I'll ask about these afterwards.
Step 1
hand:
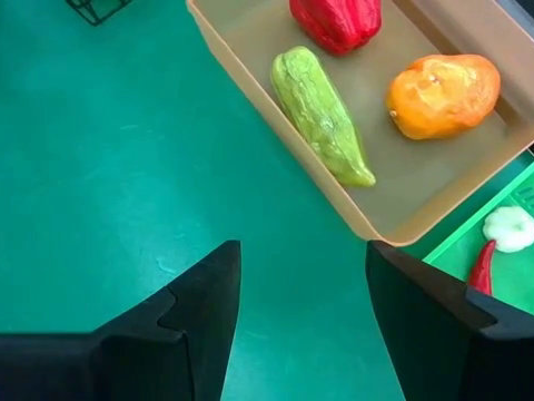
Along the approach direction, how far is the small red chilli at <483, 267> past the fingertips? 145 millimeters.
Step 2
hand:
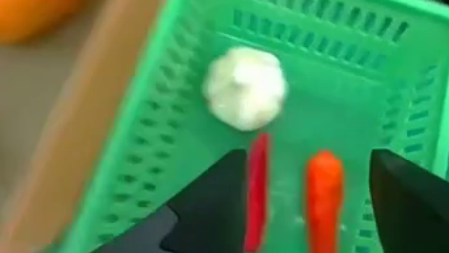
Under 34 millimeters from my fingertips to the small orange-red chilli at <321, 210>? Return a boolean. False
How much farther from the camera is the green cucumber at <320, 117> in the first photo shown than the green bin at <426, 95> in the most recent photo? 92 millimeters.
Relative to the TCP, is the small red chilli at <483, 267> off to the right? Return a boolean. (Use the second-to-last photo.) True
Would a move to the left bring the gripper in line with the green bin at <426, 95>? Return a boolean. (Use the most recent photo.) False
